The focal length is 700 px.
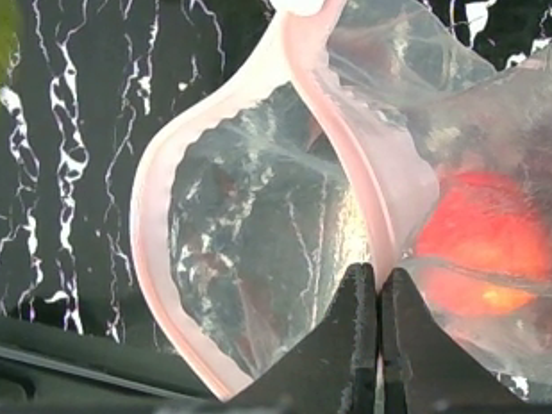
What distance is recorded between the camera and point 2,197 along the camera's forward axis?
1.937 ft

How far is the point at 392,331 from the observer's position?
0.106 m

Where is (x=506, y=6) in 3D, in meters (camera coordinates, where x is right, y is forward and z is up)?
(0.135, 0.395, 0.119)

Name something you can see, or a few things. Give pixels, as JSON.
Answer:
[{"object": "red apple", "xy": [481, 240]}]

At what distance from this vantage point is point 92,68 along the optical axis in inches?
21.09

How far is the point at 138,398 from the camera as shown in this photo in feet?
1.819

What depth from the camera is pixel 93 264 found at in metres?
0.558

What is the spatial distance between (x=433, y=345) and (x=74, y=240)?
496 mm

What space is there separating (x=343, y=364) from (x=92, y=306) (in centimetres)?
49.6

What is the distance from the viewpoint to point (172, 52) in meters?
0.503

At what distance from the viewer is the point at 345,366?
92 millimetres

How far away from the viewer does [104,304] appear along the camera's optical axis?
0.557m

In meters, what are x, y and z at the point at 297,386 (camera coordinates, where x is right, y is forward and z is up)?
(0.003, 0.086, -0.022)

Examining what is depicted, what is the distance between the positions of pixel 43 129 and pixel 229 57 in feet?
0.557
